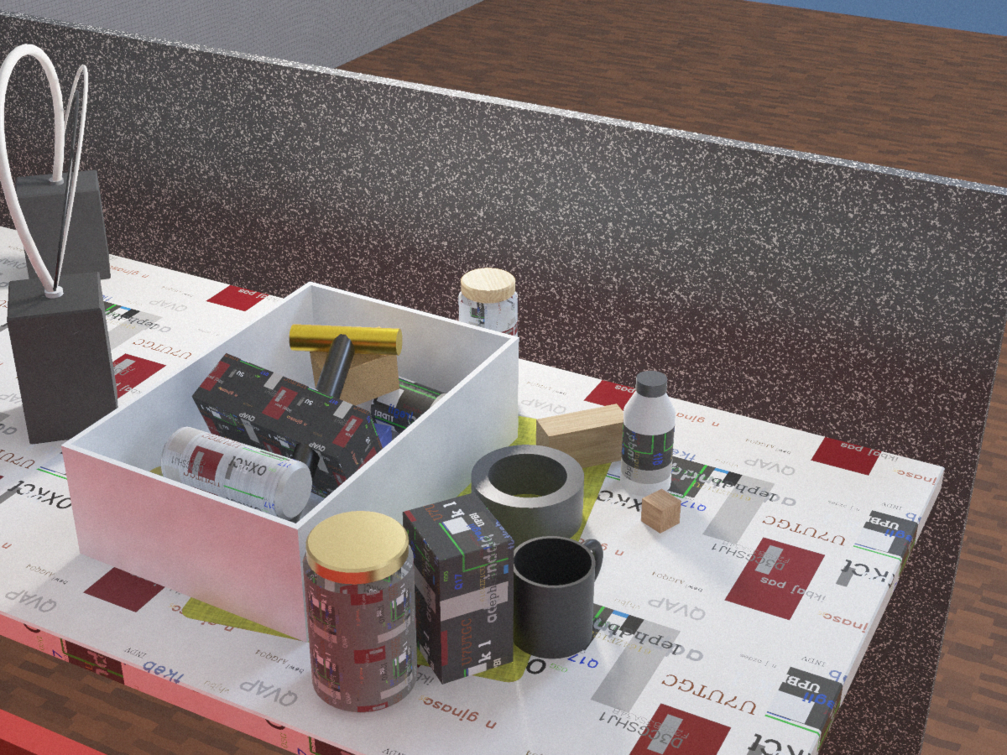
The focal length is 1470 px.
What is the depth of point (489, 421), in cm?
148.1
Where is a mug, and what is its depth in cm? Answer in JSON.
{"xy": [555, 607], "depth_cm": 122.0}
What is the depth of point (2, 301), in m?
1.822
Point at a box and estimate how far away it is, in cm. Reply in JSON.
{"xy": [287, 419], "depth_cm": 137.1}
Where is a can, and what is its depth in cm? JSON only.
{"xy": [237, 472], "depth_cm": 127.7}
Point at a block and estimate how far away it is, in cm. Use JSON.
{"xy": [660, 511], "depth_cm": 139.3}
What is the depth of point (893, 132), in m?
4.473
